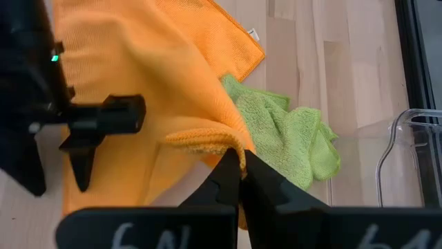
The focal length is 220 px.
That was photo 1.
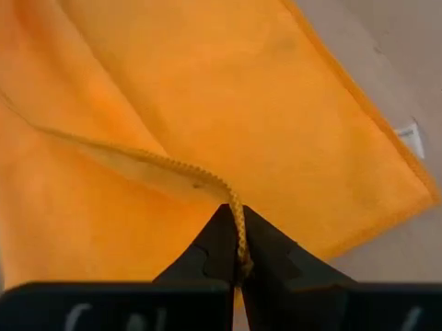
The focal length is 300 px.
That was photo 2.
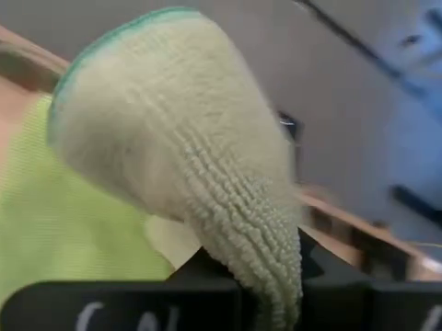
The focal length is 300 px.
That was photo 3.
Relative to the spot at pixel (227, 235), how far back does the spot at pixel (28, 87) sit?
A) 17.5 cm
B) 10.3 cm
A) 17.5 cm
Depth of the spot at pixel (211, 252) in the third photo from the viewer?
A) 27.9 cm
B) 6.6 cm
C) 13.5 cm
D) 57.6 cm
B) 6.6 cm
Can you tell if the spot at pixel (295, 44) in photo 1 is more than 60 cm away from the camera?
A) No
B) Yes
A) No
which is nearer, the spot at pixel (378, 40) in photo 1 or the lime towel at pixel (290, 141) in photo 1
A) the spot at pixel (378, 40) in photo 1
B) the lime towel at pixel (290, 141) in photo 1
B) the lime towel at pixel (290, 141) in photo 1
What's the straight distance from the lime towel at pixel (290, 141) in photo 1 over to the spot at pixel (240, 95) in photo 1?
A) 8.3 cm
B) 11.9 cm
A) 8.3 cm
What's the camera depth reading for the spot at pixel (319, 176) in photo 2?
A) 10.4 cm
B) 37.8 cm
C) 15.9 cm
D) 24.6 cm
C) 15.9 cm
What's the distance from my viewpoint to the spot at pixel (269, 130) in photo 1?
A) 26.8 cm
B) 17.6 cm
A) 26.8 cm
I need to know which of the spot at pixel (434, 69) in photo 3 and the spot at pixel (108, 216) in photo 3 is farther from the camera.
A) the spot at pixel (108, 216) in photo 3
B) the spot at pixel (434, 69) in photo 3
B) the spot at pixel (434, 69) in photo 3
